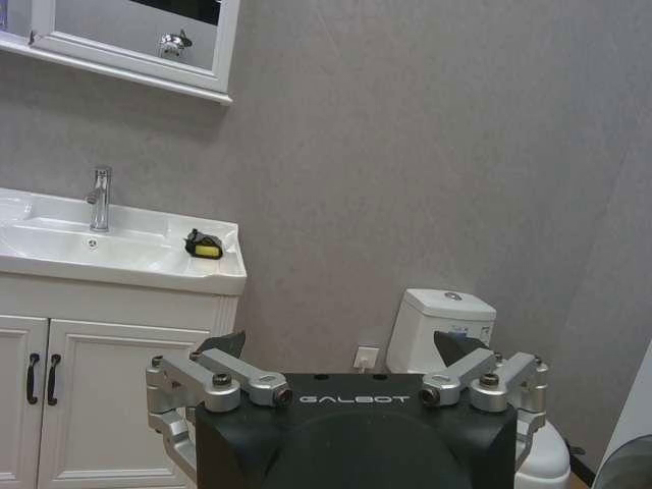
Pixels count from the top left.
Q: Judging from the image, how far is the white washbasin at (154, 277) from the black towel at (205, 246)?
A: approximately 0.28 m
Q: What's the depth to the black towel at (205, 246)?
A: approximately 1.11 m
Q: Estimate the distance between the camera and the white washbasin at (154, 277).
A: approximately 0.84 m
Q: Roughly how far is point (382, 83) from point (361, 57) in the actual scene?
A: approximately 0.11 m
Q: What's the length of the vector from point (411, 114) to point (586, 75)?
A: approximately 0.75 m
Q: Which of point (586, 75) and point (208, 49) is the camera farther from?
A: point (586, 75)
